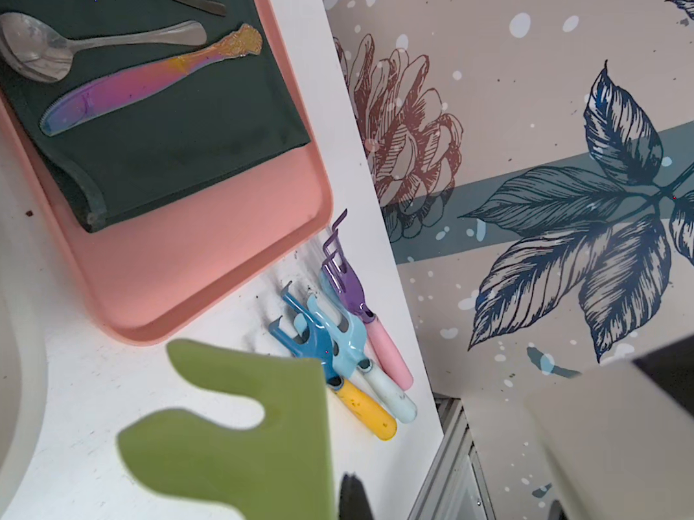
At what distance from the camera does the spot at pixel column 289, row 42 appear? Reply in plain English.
Approximately 44.8 cm.
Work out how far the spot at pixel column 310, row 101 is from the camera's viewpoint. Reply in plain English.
About 46.4 cm from the camera.
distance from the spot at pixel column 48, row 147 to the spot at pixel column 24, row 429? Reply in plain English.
It's about 14.6 cm.
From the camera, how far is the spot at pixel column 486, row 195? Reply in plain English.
Roughly 58.4 cm from the viewpoint.
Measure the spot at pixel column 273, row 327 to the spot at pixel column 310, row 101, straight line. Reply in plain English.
I get 23.7 cm.
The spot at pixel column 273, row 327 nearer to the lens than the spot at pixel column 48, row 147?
no
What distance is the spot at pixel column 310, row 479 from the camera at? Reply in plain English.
About 8.8 cm from the camera.
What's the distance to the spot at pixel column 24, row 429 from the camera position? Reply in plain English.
It's 14.4 cm away.
